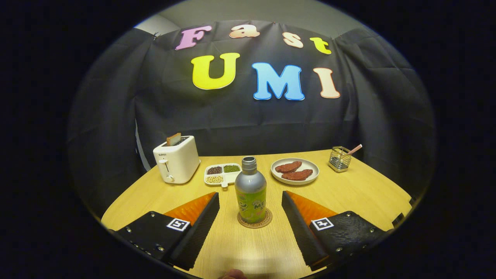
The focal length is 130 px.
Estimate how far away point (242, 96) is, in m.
0.670
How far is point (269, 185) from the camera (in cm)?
42.0
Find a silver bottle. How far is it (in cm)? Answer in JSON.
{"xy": [250, 190], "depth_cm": 20.6}
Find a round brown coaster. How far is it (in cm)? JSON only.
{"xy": [255, 225], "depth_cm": 24.7}
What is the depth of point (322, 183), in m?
0.388
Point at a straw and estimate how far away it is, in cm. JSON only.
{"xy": [355, 149], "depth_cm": 39.4}
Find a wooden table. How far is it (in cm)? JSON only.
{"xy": [348, 193], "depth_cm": 29.9}
